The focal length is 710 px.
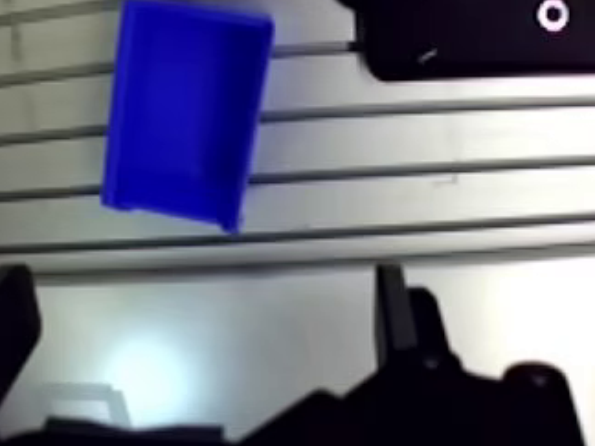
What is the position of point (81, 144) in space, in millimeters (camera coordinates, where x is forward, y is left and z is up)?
(555, 177, 64)

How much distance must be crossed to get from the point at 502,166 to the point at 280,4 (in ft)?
0.712

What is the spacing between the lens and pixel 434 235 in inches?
22.46

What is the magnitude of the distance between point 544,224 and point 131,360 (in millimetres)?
380

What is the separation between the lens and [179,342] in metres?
0.607

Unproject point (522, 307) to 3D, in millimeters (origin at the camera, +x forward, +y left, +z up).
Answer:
(581, -192, -73)

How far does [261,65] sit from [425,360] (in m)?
0.364

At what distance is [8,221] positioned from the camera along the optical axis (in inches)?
22.97

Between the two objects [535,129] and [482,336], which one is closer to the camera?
[535,129]

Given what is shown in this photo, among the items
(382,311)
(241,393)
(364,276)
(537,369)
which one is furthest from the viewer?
(241,393)

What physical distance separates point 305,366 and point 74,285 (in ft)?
0.699

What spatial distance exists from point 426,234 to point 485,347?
11.8cm

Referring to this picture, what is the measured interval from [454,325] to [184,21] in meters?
0.336

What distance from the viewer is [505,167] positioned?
549 millimetres

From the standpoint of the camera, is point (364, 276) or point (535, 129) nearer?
point (535, 129)

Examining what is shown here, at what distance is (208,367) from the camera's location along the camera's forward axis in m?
0.615

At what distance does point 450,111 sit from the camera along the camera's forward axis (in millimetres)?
532

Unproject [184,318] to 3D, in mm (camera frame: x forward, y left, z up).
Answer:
(598, 97, -82)

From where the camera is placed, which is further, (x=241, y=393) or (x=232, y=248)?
(x=241, y=393)

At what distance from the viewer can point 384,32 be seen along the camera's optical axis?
50.0 cm

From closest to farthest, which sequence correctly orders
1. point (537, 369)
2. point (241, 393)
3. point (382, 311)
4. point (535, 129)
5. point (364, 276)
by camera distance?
point (537, 369) < point (382, 311) < point (535, 129) < point (364, 276) < point (241, 393)

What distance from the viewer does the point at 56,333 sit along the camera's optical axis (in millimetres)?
609

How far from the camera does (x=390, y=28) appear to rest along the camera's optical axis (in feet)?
1.639
